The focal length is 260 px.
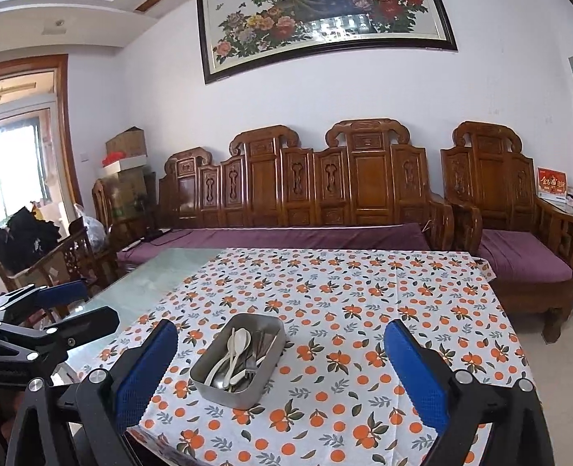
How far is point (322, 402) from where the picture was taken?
355mm

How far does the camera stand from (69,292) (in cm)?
17.4

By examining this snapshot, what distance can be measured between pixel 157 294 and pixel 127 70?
2.605 meters

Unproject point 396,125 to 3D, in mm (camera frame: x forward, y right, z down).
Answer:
(1339, 659, -652)

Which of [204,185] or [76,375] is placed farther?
[204,185]

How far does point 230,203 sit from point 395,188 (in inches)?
45.12

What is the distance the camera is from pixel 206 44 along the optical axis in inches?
61.68

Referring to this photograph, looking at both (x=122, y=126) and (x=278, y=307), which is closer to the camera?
(x=278, y=307)

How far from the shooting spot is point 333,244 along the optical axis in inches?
51.24

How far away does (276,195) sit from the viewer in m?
1.696

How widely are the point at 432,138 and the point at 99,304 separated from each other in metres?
1.907

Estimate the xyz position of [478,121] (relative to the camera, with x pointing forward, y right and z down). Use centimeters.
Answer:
(115.4, 120.6, -73.0)

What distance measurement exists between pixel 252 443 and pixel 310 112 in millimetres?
1698

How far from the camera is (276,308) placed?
642 mm

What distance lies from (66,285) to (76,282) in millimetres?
13

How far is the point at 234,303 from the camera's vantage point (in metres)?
0.685

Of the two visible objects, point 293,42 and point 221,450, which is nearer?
point 221,450

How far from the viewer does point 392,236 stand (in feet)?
4.197

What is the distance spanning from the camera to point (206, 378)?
414 mm

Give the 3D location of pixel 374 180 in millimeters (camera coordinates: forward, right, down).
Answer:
(1458, 528, -321)

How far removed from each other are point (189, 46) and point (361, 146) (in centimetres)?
166.8

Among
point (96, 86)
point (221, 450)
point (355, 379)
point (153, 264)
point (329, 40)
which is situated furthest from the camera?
point (96, 86)

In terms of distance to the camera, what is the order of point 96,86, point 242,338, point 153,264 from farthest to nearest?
point 96,86 → point 153,264 → point 242,338
